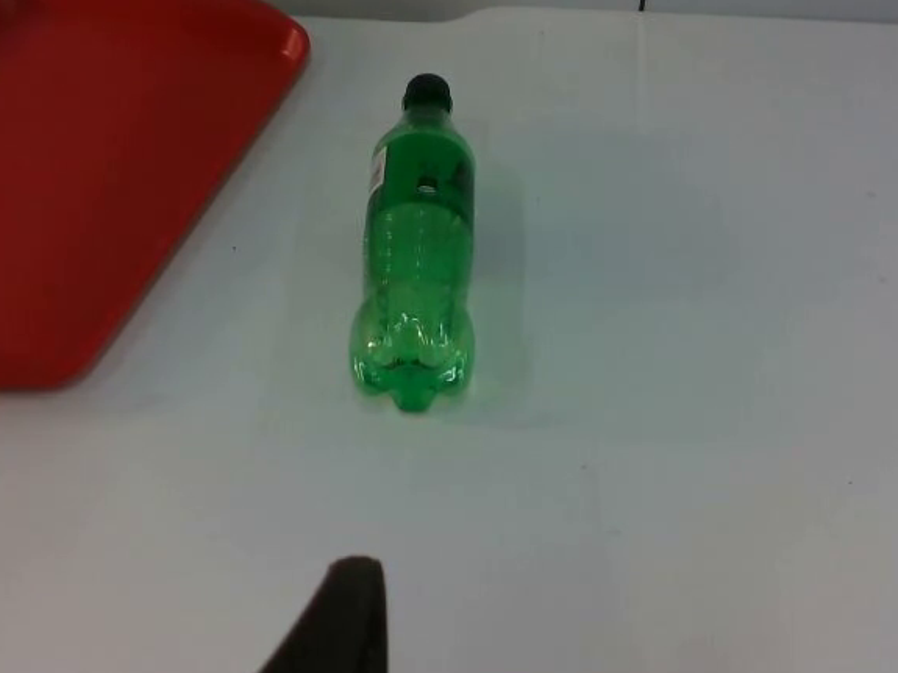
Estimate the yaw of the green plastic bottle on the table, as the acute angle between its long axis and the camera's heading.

0 degrees

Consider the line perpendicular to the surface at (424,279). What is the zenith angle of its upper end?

13 degrees

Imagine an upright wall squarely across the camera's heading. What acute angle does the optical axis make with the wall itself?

42 degrees

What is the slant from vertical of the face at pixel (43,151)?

90 degrees

